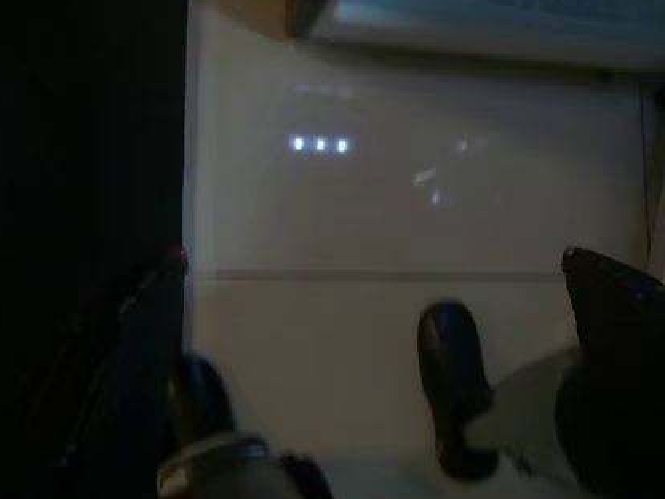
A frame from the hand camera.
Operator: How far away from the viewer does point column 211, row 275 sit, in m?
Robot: 0.620 metres
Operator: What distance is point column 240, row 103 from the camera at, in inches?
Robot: 24.9 inches
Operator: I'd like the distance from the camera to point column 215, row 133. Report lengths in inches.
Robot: 24.6 inches
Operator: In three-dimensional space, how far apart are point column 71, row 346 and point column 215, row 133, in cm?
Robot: 56.8 centimetres
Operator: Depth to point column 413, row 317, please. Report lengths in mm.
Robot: 676 millimetres
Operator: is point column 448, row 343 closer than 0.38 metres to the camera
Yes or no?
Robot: No
